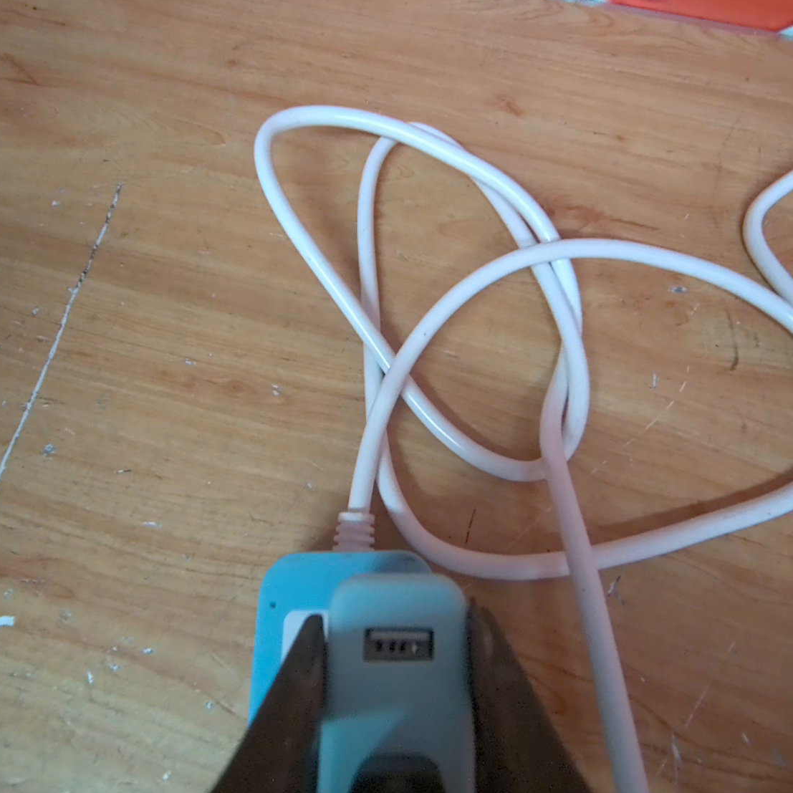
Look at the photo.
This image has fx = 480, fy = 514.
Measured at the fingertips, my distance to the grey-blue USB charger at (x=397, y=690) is 0.012 m.
